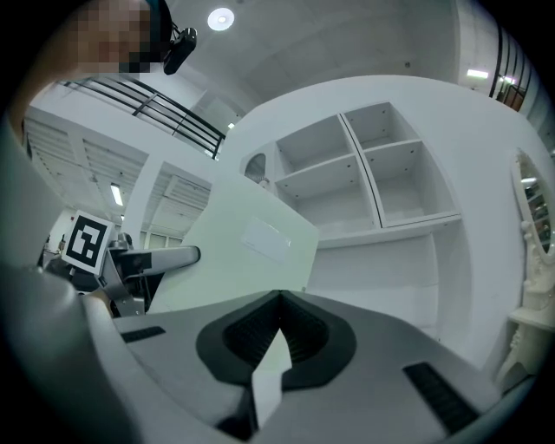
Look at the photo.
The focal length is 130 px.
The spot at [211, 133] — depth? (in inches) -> About 86.7 inches.
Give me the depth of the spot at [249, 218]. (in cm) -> Maybe 22.5 centimeters.
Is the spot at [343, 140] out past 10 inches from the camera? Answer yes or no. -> Yes
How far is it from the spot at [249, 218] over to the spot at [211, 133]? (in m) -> Around 2.975 meters.
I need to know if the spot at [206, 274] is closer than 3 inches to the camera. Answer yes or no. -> No
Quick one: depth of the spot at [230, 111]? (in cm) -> Roughly 333.3 centimeters from the viewpoint.
